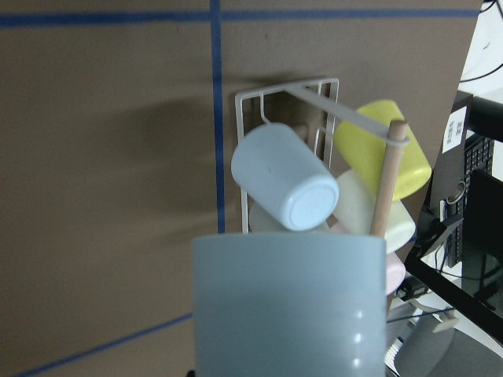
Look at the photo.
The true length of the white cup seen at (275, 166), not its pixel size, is 0.103 m.
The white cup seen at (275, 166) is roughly 0.065 m across.
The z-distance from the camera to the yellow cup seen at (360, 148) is 0.358 m.
